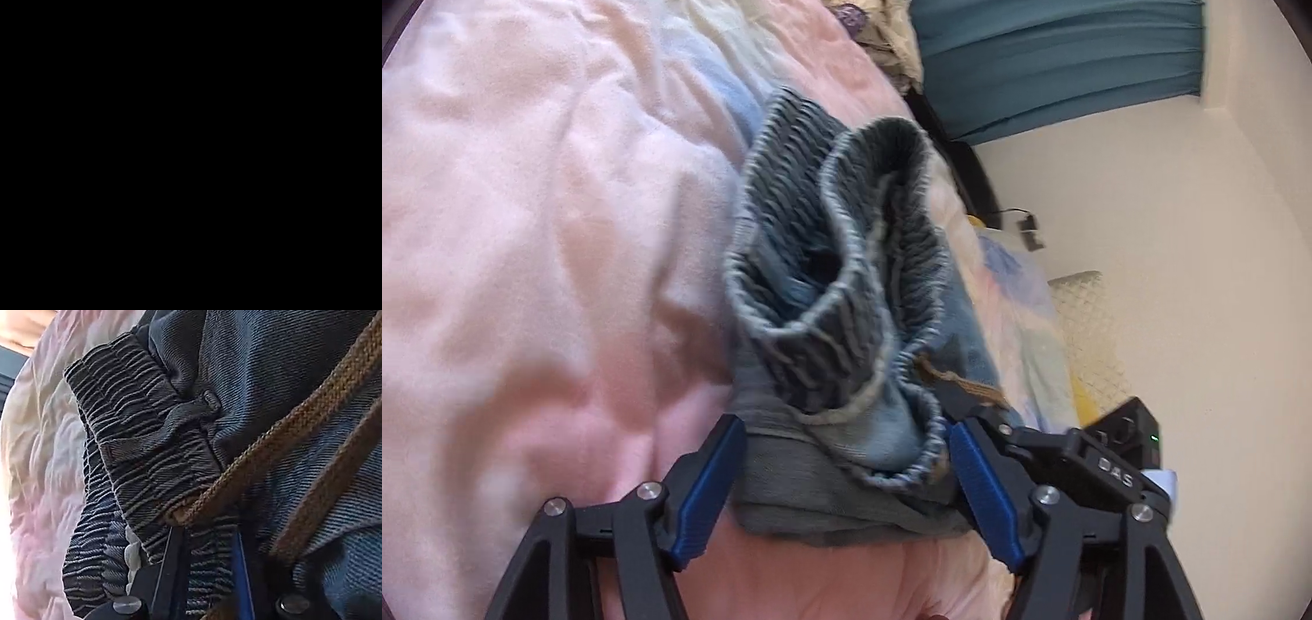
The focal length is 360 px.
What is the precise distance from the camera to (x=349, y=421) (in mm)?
97

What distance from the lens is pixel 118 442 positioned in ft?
0.531

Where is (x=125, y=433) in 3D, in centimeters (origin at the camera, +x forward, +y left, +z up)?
(16.4, 3.0, 1.5)

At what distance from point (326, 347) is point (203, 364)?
6.4 centimetres

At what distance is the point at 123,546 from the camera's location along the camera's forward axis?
0.169 metres

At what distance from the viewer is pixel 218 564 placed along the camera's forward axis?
0.128 meters

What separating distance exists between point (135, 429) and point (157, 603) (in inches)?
3.64

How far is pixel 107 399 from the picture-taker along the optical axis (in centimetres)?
18.3

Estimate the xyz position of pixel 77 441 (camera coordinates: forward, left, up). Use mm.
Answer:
(398, 131, 26)

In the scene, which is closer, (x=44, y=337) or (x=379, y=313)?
(x=379, y=313)

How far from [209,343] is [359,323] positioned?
7.2 centimetres

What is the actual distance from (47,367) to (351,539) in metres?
0.527

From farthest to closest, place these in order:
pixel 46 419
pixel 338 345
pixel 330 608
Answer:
1. pixel 46 419
2. pixel 338 345
3. pixel 330 608

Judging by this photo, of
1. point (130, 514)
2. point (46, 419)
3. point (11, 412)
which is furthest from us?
point (11, 412)

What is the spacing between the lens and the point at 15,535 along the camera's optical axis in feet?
1.563

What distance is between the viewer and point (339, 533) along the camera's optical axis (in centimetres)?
9.3

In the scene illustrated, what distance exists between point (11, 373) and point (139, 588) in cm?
184.6

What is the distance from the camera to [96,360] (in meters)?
0.199

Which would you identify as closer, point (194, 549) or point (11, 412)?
point (194, 549)

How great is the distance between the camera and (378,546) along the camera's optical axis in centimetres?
8.4

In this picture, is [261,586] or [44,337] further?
[44,337]

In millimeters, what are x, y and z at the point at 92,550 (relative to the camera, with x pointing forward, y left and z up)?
(181, 52, -46)

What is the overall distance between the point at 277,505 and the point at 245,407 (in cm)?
3.9
